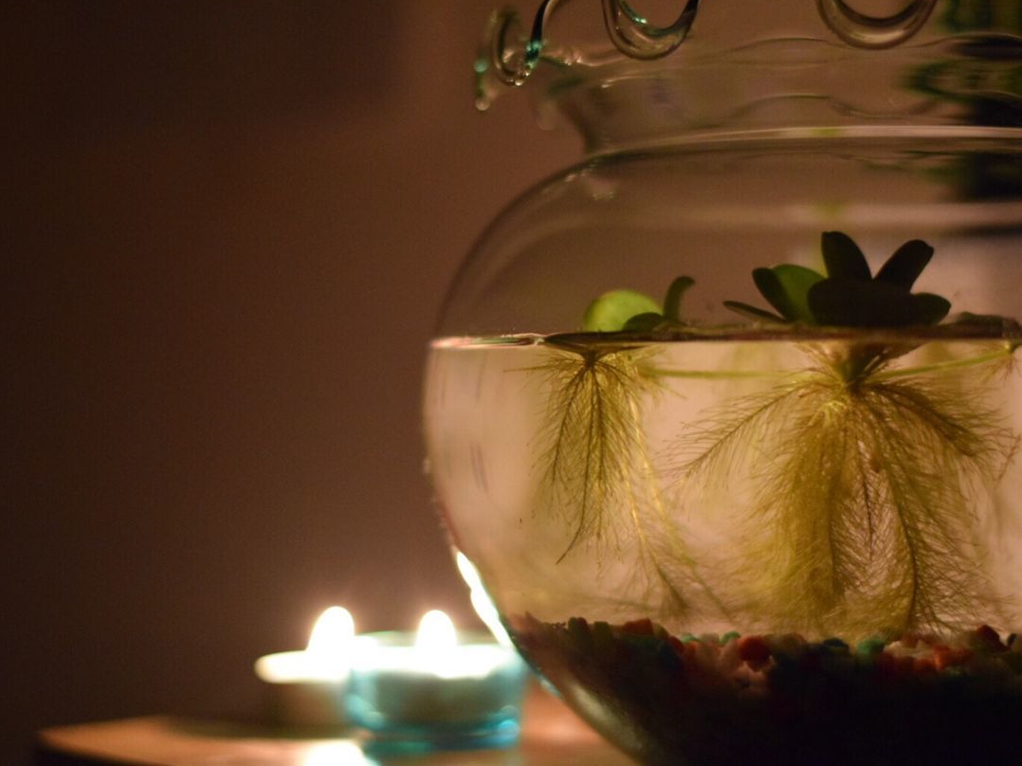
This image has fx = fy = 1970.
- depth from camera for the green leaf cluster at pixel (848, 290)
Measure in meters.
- The depth is 0.437 m.
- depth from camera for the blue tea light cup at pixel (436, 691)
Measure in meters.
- The depth is 0.608 m.
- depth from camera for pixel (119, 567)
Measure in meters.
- The depth is 0.881 m.
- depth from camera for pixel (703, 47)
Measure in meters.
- The depth is 0.462 m.
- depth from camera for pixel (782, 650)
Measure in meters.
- The depth is 0.435 m.
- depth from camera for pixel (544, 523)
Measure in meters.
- The depth is 0.464 m.
